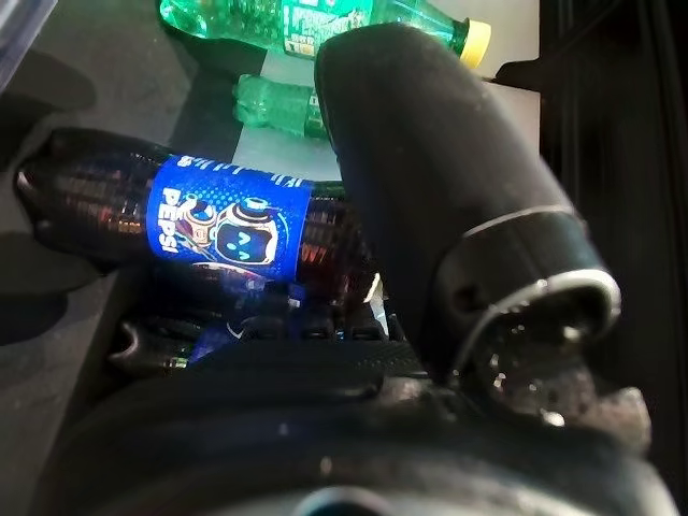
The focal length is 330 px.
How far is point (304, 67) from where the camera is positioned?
37.5cm
